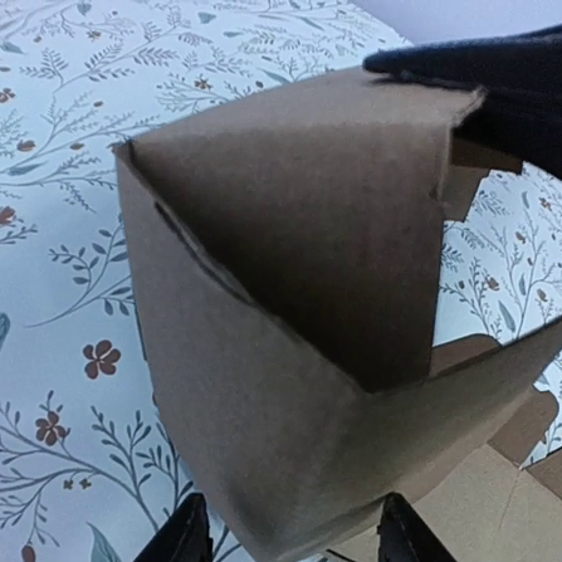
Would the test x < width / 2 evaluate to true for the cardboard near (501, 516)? No.
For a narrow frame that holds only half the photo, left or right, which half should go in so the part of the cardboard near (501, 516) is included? Right.
